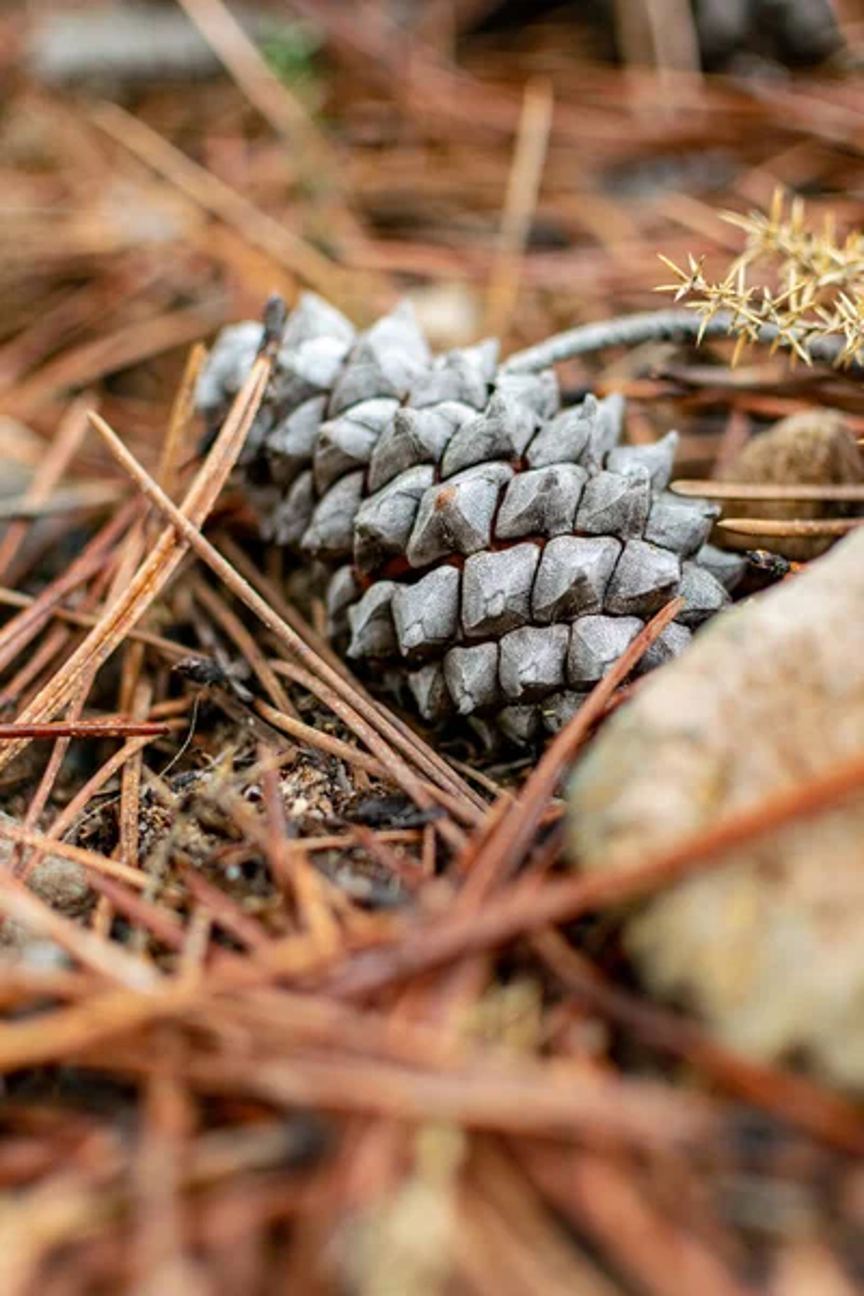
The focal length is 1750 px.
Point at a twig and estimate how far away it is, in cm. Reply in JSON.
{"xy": [519, 204], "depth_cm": 33.5}
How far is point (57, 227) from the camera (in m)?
0.34
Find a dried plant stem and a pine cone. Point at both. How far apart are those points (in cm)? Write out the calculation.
Dried plant stem: pixel (286, 636), depth: about 23.9 cm
Pine cone: pixel (465, 517), depth: about 22.5 cm
Offset in the image plane: about 2.9 cm
Depth offset = 23.9 - 22.5 = 1.4 cm
Distance = sqrt(offset in the image plane^2 + depth offset^2) = sqrt(2.9^2 + 1.4^2) = 3.2 cm
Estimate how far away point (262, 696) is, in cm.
24.4
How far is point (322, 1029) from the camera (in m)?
0.18
